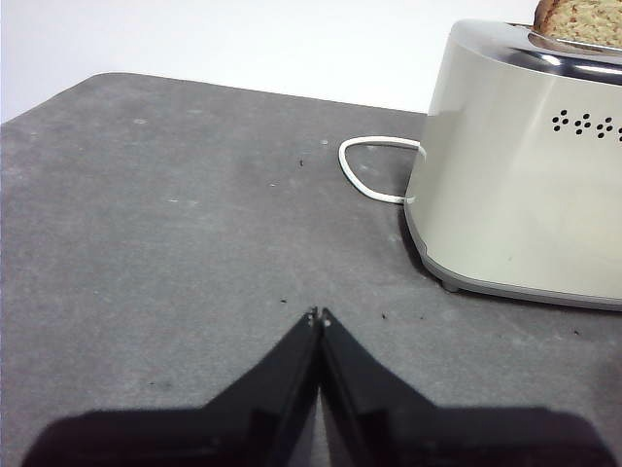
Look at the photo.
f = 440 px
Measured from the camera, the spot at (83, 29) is 68.0 centimetres away.
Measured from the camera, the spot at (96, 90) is 63.6 centimetres away.
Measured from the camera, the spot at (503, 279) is 31.9 centimetres away.
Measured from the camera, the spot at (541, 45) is 27.3 centimetres away.
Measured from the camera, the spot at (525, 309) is 33.5 centimetres away.
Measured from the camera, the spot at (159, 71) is 71.9 centimetres away.
